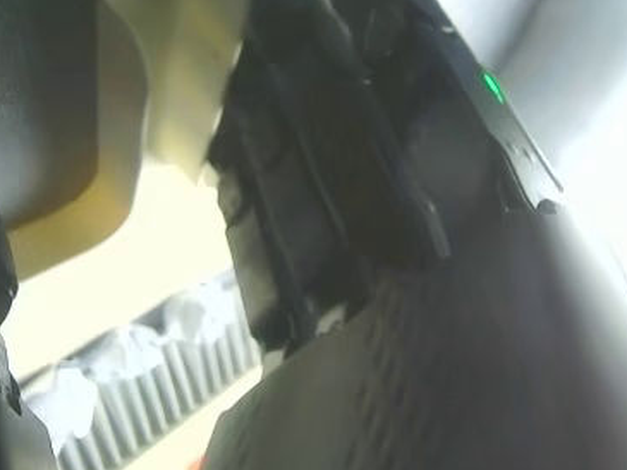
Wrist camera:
**Question:** Say the depth of pixel (112, 463). [meters]
**Answer:** 0.301 m

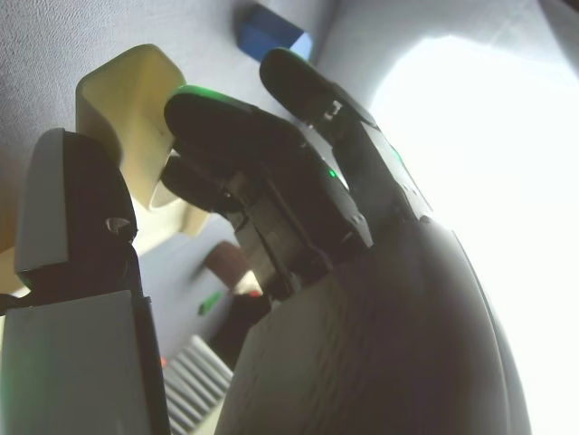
**Question:** Say the depth of pixel (245, 285). [meters]
**Answer:** 0.364 m

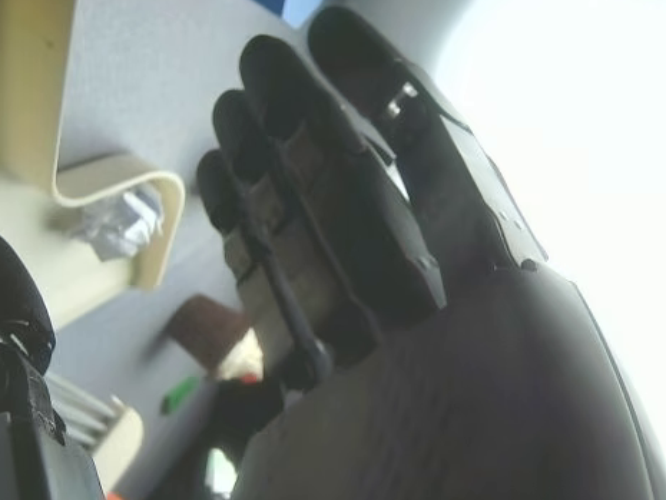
**Question:** Say the depth of pixel (629, 179). [meters]
**Answer:** 0.273 m

